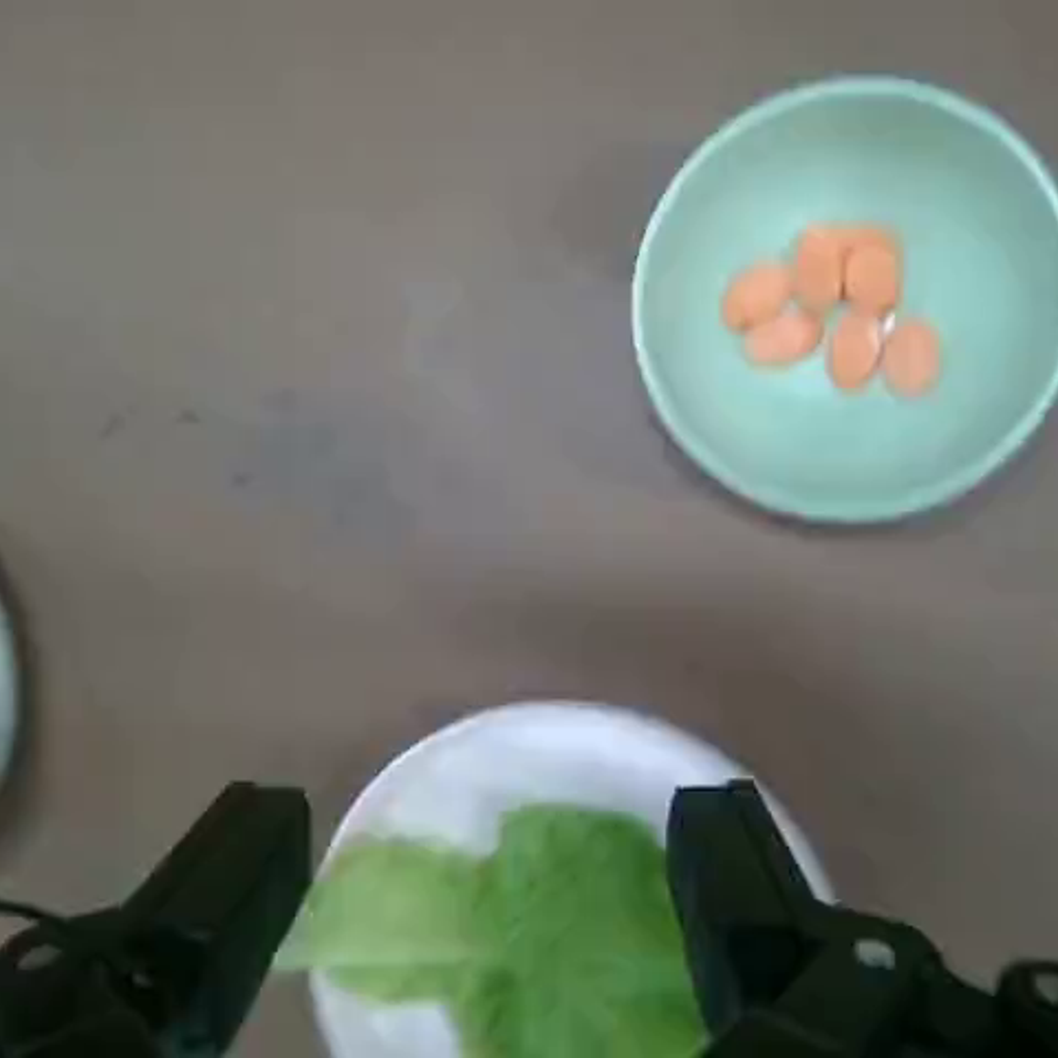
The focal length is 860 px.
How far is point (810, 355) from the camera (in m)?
0.288
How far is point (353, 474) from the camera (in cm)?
32.0
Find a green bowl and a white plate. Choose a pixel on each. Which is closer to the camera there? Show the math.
Green bowl: at (891, 153), depth ~ 26.4 cm
White plate: at (505, 759), depth ~ 30.1 cm
Comparison: 26.4 < 30.1
Closer to the camera: green bowl
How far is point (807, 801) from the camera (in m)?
0.298
